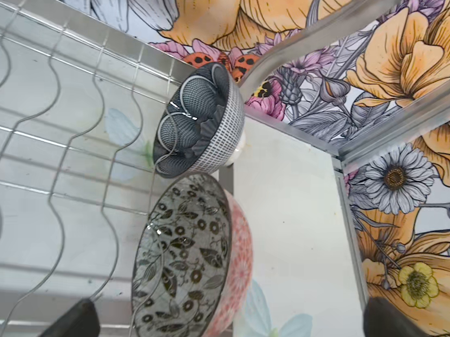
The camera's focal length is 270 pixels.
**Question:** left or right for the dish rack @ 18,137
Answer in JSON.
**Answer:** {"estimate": "left"}

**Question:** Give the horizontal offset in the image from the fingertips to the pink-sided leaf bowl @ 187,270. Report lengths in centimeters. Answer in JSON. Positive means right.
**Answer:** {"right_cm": -3.6}

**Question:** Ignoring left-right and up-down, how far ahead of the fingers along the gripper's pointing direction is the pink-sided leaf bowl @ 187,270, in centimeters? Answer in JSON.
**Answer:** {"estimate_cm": 11.1}

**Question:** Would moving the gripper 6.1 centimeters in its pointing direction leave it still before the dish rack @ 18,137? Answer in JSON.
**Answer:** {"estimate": true}

